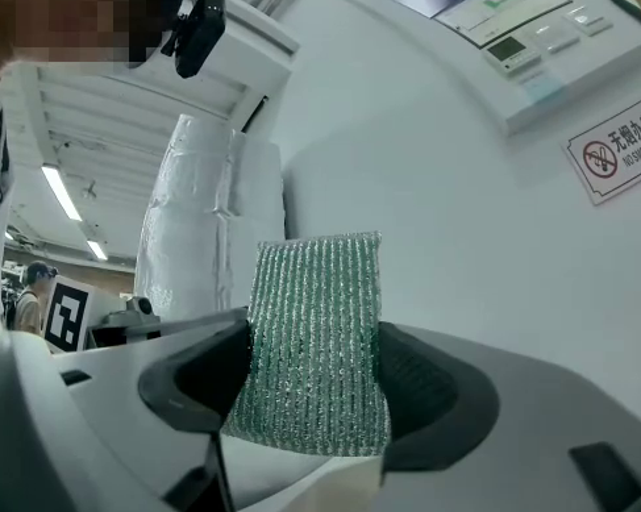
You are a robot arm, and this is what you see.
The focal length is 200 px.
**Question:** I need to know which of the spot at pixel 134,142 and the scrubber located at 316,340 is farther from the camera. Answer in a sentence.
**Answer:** Of the spot at pixel 134,142 and the scrubber located at 316,340, the one with the larger depth is the spot at pixel 134,142.

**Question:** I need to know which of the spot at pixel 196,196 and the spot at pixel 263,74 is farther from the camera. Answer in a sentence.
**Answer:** Of the spot at pixel 196,196 and the spot at pixel 263,74, the one with the larger depth is the spot at pixel 263,74.

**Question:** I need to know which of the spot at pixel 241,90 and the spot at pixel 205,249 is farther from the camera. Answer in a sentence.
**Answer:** Of the spot at pixel 241,90 and the spot at pixel 205,249, the one with the larger depth is the spot at pixel 241,90.

